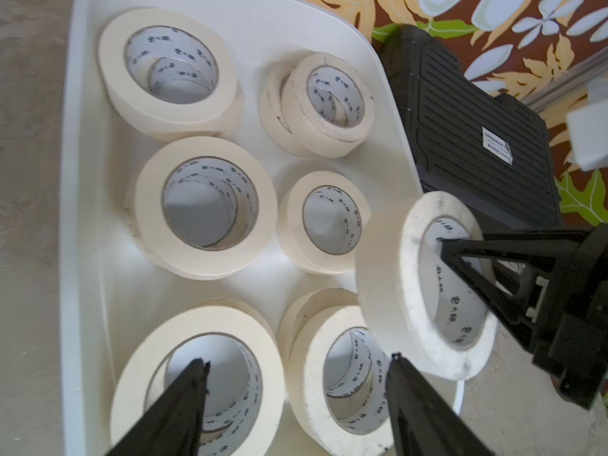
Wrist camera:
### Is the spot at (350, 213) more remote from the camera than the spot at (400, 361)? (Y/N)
Y.

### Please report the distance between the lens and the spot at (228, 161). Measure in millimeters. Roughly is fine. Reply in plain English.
Somewhere near 256 mm.

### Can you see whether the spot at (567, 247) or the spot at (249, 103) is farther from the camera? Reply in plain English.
I think the spot at (249, 103).

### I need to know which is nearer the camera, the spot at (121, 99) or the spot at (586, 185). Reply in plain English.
It's the spot at (121, 99).

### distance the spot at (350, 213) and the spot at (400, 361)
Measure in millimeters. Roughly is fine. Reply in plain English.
Around 276 mm.

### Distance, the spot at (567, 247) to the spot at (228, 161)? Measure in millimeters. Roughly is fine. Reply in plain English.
Around 245 mm, point to point.

